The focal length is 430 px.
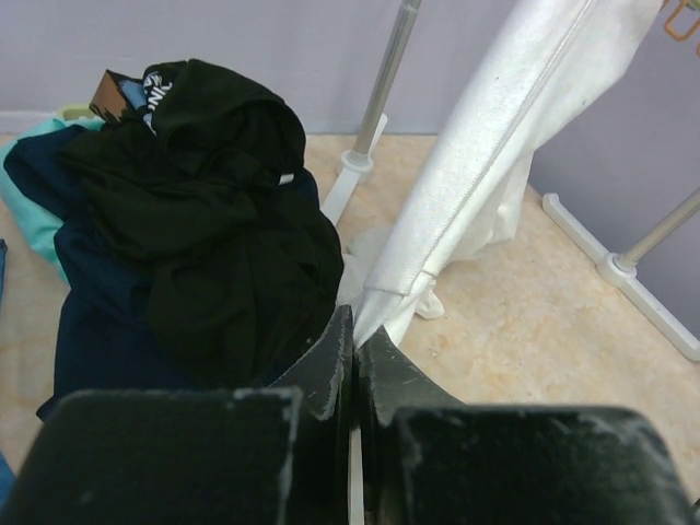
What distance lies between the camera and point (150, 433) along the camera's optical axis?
0.105ft

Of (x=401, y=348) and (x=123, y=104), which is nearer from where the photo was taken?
(x=123, y=104)

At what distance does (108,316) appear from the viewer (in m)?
0.310

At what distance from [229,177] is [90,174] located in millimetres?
106

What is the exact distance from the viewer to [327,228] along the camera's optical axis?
434 mm

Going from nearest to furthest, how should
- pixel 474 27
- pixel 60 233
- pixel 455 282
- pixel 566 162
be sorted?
pixel 60 233
pixel 455 282
pixel 474 27
pixel 566 162

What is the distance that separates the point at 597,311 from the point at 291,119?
1.792ft

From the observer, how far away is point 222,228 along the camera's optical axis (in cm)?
34.4

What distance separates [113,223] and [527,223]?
66.7cm

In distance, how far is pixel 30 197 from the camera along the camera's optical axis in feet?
1.115

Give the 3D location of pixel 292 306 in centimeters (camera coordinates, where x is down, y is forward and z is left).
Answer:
(3.5, 34.9, 5.1)

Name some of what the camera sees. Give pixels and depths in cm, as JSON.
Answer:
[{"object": "black garment", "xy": [218, 219], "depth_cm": 34.2}]

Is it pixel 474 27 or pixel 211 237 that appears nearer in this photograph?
pixel 211 237

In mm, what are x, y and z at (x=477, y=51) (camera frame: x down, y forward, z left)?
(-407, 817, -235)

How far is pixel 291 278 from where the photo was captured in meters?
0.347

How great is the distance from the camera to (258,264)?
1.124 feet

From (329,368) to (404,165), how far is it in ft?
2.328

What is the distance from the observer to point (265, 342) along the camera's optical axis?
344 millimetres
